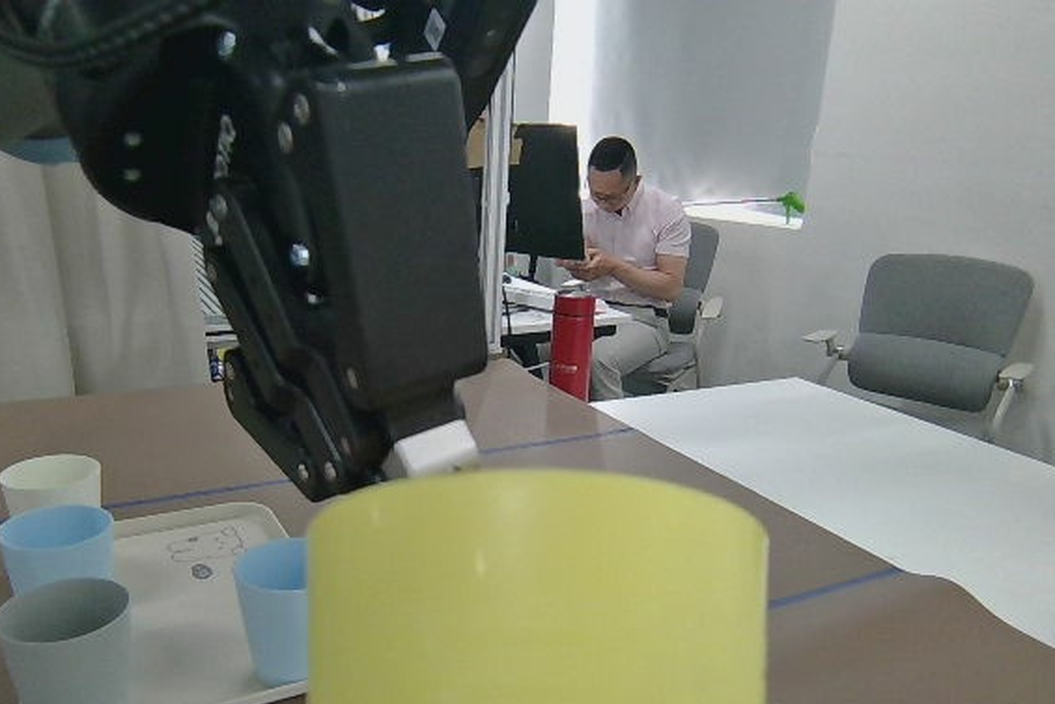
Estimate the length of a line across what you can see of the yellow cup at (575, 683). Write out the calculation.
Real size ≈ 7.7 cm
Edges: (310, 683), (764, 683)
Size in the image = 764 - 310 = 454 px
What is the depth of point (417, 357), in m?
0.17
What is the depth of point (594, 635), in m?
0.13
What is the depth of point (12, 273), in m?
1.60
